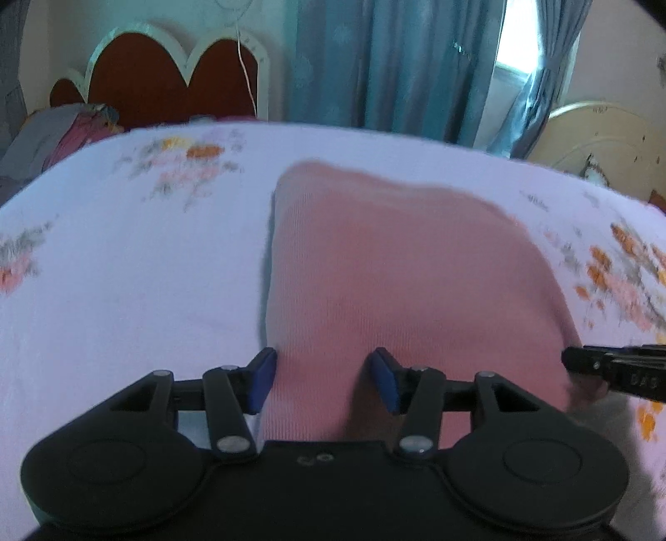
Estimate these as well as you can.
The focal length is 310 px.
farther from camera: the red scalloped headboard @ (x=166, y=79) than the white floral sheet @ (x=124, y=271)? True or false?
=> True.
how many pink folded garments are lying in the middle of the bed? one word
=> one
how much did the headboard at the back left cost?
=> can't tell from the photo
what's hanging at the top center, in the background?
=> a blue curtain
